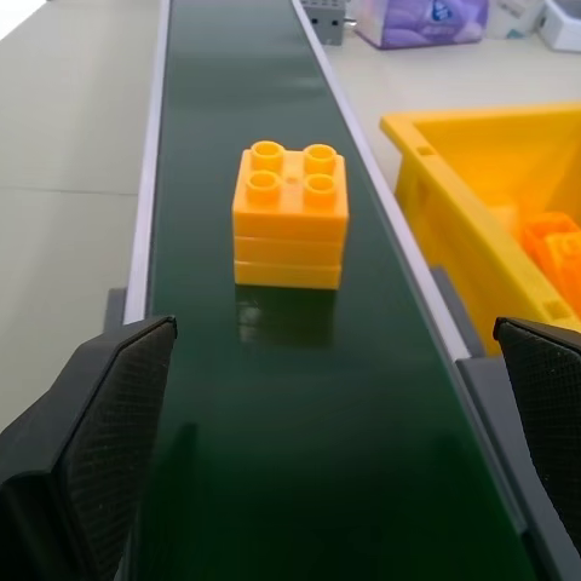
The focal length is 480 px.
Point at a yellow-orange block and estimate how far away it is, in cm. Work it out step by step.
Pixel: (248, 272)
Endpoints: (234, 272), (340, 278)
Apparent size = sqrt((340 - 234)^2 + (278 - 272)^2) = 106 px
Real size: about 3.0 cm
Depth = focal length * real size / apparent size = 480 * 3.0 / 106 = 13.6 cm
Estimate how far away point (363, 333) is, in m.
0.13
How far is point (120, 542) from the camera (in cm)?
6.9
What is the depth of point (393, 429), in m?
0.11
